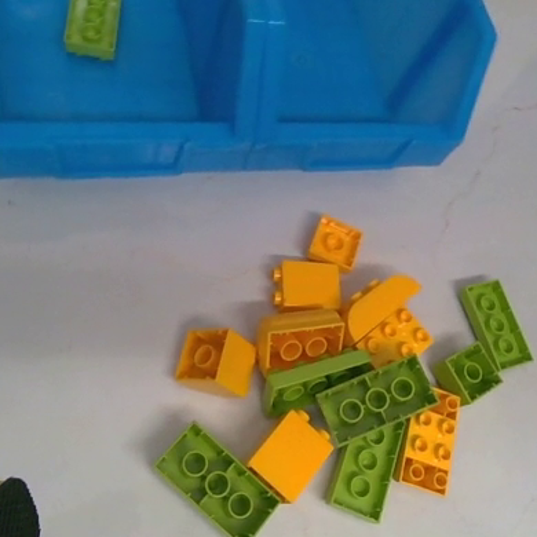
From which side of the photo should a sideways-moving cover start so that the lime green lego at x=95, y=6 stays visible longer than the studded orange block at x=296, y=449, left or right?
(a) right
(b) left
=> a
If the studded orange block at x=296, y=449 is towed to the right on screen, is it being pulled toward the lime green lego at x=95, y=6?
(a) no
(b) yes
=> a
